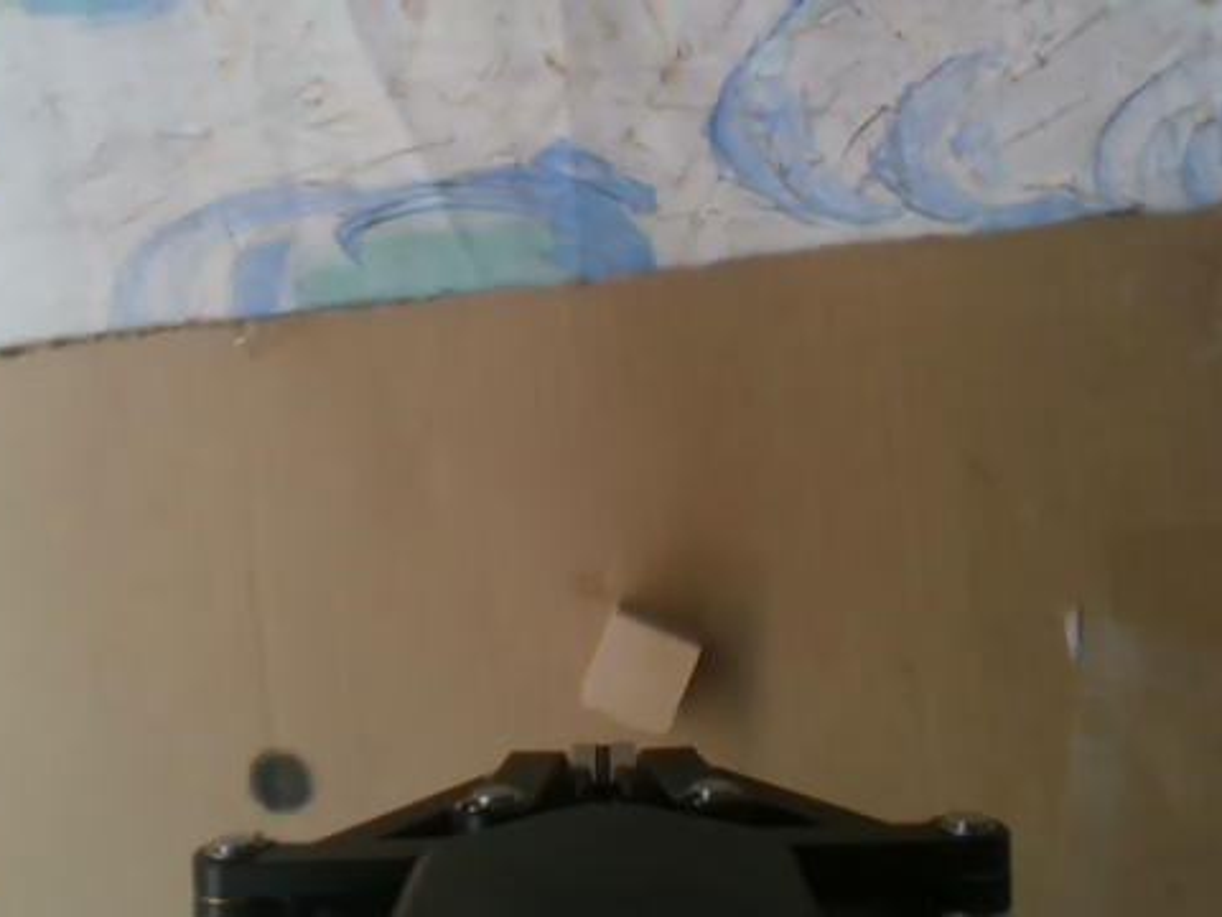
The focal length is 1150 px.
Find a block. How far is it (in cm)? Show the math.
Pixel: (642, 666)
Edges: (618, 722), (658, 631)
Span in pixels = sqrt((658 - 618)**2 + (722 - 631)**2) = 99 px
Real span ~ 3.2 cm
Distance = focal length * real span / span in pixels = 1150 * 3.2 / 99 = 37.2 cm
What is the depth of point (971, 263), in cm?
39.3
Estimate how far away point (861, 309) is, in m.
0.393
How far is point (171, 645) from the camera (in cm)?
39.2
